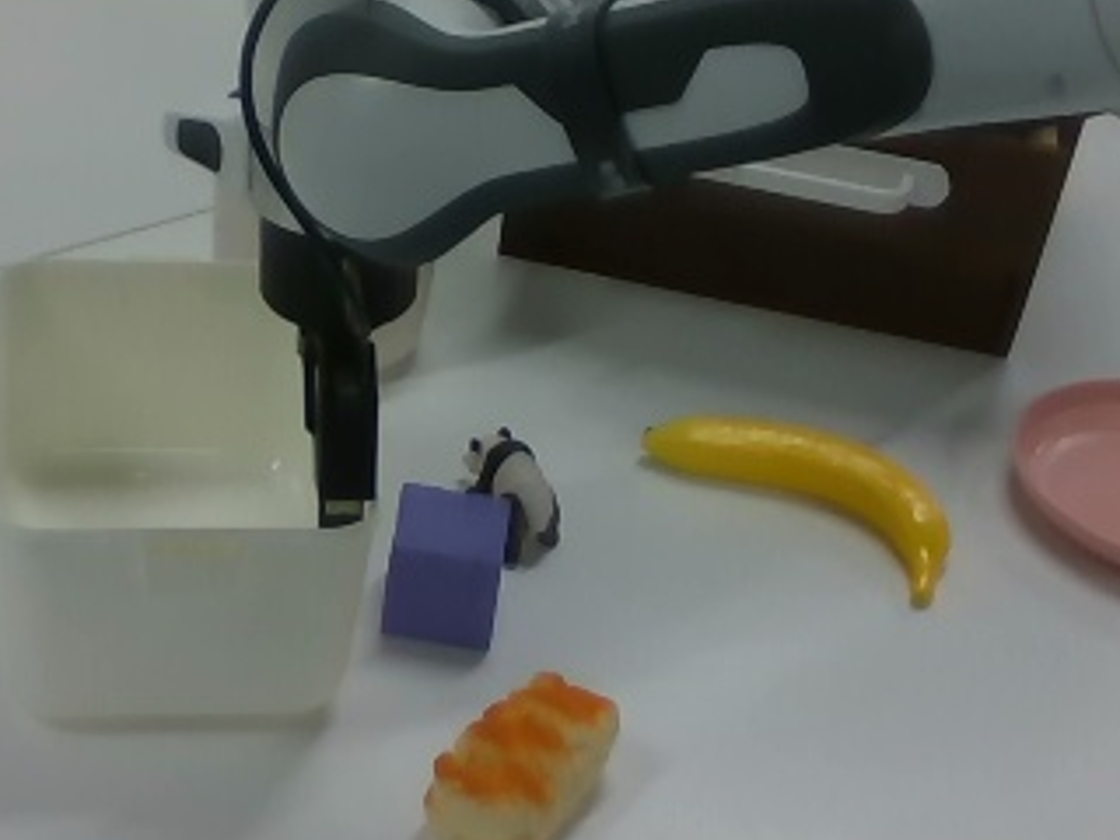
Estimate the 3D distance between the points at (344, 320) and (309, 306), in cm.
1.7
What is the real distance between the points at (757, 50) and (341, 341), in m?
0.33
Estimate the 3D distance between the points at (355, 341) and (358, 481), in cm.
6.5
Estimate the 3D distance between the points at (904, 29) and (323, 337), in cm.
36.3
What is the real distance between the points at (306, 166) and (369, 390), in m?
0.19
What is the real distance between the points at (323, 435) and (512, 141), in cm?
25.1
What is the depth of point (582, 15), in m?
0.73
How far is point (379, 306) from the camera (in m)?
0.97
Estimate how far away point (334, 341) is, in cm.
97.2
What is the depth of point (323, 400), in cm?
95.4
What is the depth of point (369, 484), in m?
0.97
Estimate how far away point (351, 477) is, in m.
0.98
